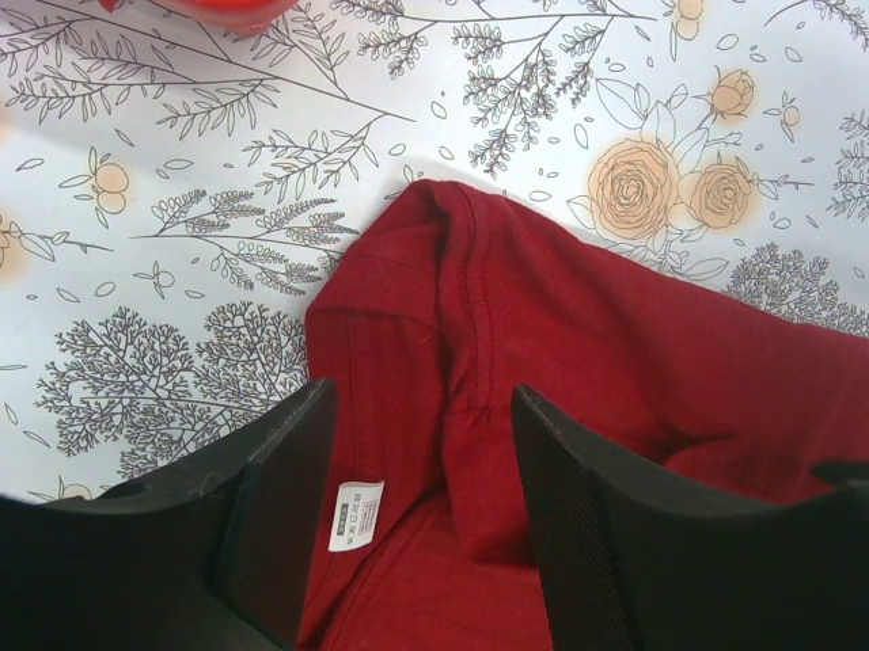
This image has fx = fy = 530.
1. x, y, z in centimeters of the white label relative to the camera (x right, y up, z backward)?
(-2.5, -6.7, -19.9)
